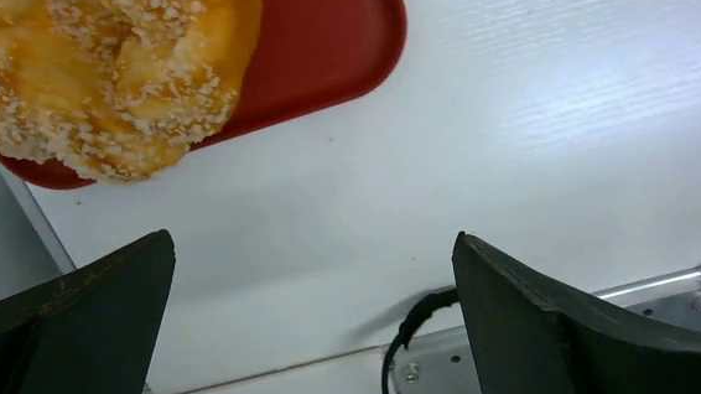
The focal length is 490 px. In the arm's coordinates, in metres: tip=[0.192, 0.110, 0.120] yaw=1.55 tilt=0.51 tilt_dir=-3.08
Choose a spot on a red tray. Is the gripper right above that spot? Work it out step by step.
Red tray: pixel (333, 31)
Spot straight below the gripper: (330, 142)
Error right in the picture ~ 0.003 m
Error up in the picture ~ 0.057 m
Picture right, in the arm's axes = (cos(yaw), sin(yaw)) = (cos(1.55), sin(1.55)) = (0.021, 1.000)
Picture up, in the arm's axes = (-sin(yaw), cos(yaw)) = (-1.000, 0.021)
Move = error right * picture right + error up * picture up = 0.003 * (0.021, 1.000) + 0.057 * (-1.000, 0.021) = (-0.057, 0.004) m
New position = tip + move = (0.192, 0.110) + (-0.057, 0.004) = (0.135, 0.114) m
Distance to move = sqrt((-0.057)**2 + 0.004**2) = 0.057 m
Lined up (within 0.02 m)? 0.057 >= 0.02, so no
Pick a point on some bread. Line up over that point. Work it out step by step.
Bread: pixel (45, 25)
Spot straight below the gripper: (330, 142)
Error right in the picture ~ -0.103 m
Error up in the picture ~ 0.064 m
Picture right, in the arm's axes = (cos(yaw), sin(yaw)) = (cos(1.55), sin(1.55)) = (0.021, 1.000)
Picture up, in the arm's axes = (-sin(yaw), cos(yaw)) = (-1.000, 0.021)
Move = error right * picture right + error up * picture up = -0.103 * (0.021, 1.000) + 0.064 * (-1.000, 0.021) = (-0.066, -0.102) m
New position = tip + move = (0.192, 0.110) + (-0.066, -0.102) = (0.126, 0.008) m
Distance to move = sqrt((-0.066)**2 + (-0.102)**2) = 0.121 m
Lined up to begin with (within 0.02 m)? 0.121 >= 0.02, so no
